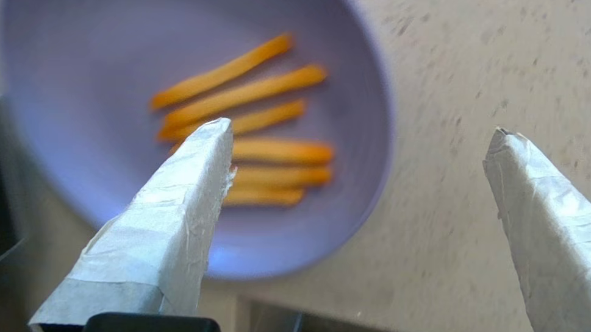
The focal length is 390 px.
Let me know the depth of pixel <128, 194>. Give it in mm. 239 millimetres
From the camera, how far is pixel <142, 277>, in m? 0.075 metres
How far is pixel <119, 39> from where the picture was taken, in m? 0.195 metres
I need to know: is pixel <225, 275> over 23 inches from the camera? no
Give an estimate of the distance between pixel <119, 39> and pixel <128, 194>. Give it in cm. 9.1 centimetres
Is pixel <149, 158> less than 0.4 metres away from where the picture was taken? yes
